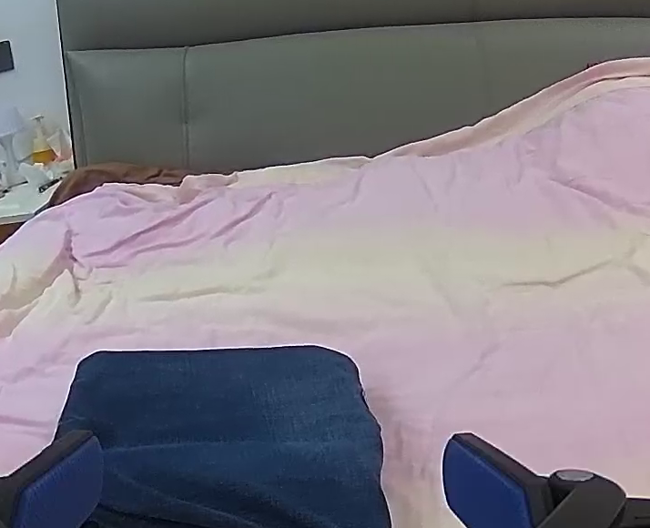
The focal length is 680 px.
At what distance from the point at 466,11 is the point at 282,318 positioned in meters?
0.882

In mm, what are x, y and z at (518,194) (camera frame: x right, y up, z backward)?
(293, 105, -991)

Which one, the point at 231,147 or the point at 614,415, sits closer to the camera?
the point at 614,415

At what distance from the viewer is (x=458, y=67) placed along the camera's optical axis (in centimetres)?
131.1

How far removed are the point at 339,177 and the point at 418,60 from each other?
36.3cm

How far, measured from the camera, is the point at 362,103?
1351 millimetres

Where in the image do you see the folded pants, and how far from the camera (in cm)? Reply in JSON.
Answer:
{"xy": [232, 451], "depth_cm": 46.2}

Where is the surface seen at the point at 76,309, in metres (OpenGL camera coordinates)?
(-0.315, -0.058, -0.815)

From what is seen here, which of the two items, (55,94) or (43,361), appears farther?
(55,94)

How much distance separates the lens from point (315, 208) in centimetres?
102.9

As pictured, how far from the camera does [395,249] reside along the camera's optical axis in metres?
0.879

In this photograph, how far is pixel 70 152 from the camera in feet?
5.280

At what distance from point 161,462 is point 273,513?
0.090 m

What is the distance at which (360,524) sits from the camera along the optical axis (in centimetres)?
40.5

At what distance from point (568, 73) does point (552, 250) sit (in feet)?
1.944

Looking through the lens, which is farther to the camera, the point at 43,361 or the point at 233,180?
the point at 233,180

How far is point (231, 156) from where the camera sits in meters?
1.405

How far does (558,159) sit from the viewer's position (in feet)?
3.429
